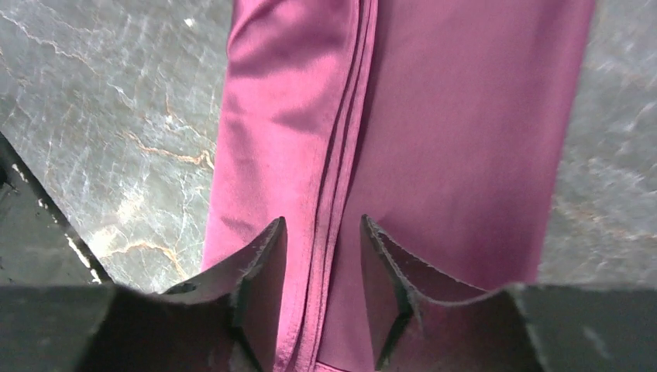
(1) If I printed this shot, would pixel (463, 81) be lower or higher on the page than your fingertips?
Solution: higher
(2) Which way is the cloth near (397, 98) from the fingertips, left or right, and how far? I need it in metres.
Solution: right 0.036 metres
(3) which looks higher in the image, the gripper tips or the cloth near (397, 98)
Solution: the cloth near (397, 98)
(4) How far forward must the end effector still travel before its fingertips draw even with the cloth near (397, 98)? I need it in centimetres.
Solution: 5.4 centimetres
